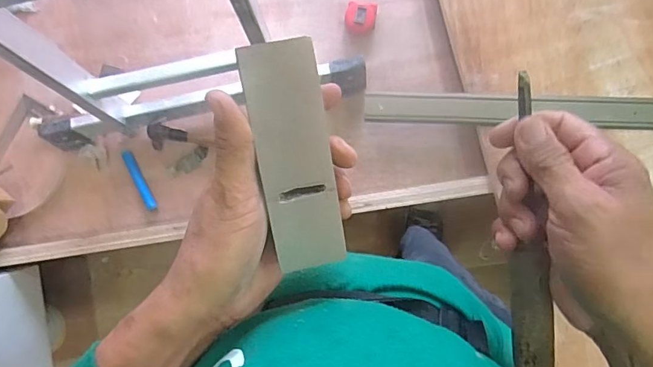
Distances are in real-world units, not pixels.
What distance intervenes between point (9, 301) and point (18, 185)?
251 mm

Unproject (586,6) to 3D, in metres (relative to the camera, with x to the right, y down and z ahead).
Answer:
(0.516, -0.352, 0.930)

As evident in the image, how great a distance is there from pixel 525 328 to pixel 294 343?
0.164 meters

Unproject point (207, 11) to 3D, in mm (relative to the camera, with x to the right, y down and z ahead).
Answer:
(-260, -378, 1009)

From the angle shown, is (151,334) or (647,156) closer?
(151,334)

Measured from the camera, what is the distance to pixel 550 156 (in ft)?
0.935

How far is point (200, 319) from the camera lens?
0.291 meters

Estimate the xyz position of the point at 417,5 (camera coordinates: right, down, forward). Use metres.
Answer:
(0.193, -0.378, 0.982)

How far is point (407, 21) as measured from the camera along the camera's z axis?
0.984m

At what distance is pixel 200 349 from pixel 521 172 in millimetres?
241

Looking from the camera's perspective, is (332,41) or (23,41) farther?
(332,41)

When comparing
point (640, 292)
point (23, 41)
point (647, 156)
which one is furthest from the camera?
point (647, 156)

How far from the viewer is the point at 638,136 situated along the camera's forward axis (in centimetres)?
91.4

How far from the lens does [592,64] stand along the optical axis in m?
0.931

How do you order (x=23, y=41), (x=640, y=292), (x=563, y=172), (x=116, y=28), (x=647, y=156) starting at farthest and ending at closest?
(x=116, y=28)
(x=647, y=156)
(x=23, y=41)
(x=563, y=172)
(x=640, y=292)

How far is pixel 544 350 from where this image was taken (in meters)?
0.324

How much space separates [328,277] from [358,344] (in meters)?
0.086

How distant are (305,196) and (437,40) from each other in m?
0.798

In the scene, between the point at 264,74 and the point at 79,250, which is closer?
the point at 264,74

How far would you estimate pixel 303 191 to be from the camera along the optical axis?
29.3 centimetres

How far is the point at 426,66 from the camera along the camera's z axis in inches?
39.22

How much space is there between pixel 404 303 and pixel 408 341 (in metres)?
0.056

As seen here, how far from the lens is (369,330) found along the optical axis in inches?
11.04
